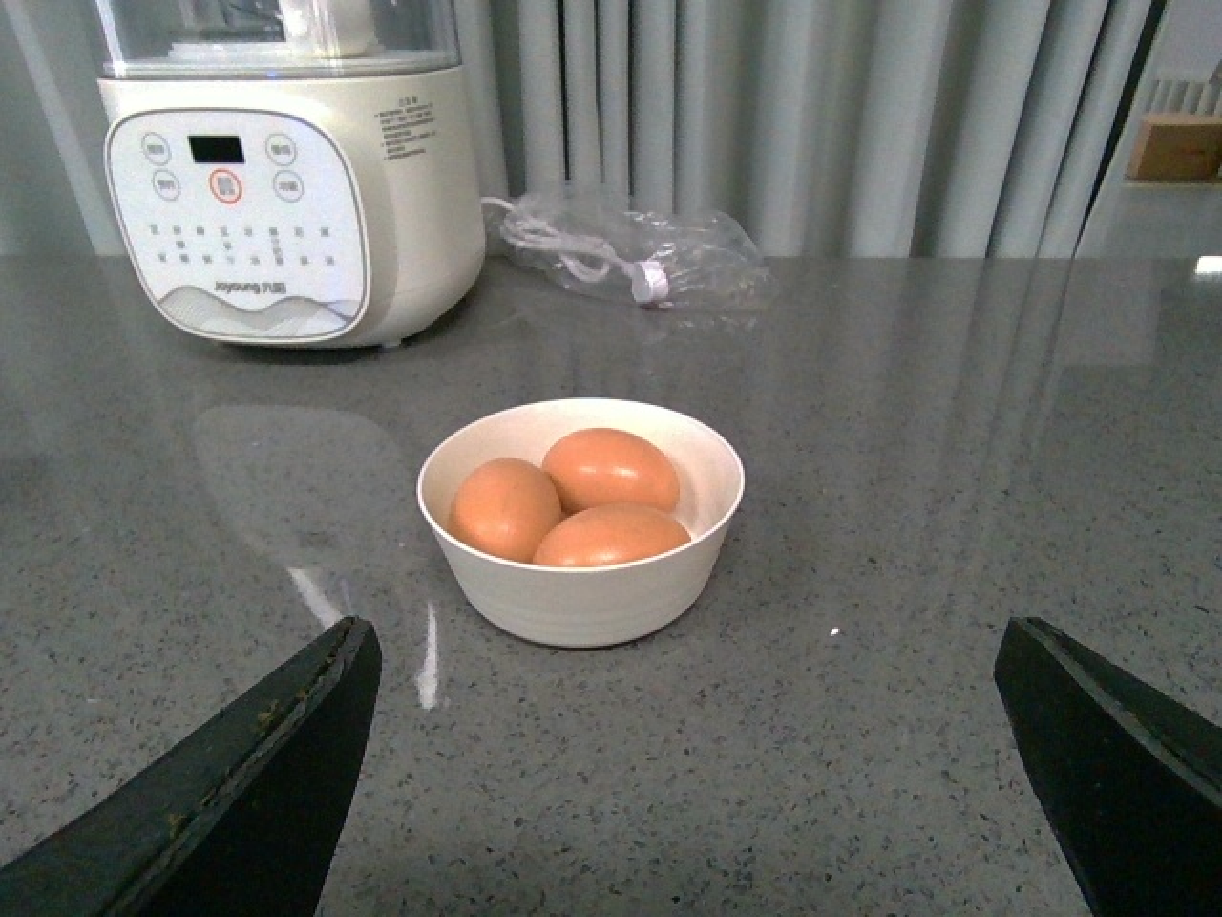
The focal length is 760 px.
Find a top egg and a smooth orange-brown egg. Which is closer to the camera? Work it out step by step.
Top egg: at (600, 467), depth ≈ 29.8 cm
Smooth orange-brown egg: at (617, 533), depth ≈ 25.0 cm
Comparison: 25.0 < 29.8
Closer: smooth orange-brown egg
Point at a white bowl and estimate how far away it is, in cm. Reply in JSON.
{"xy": [558, 606], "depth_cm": 24.2}
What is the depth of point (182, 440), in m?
0.405
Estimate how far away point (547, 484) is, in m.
0.286
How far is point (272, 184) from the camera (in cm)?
41.5
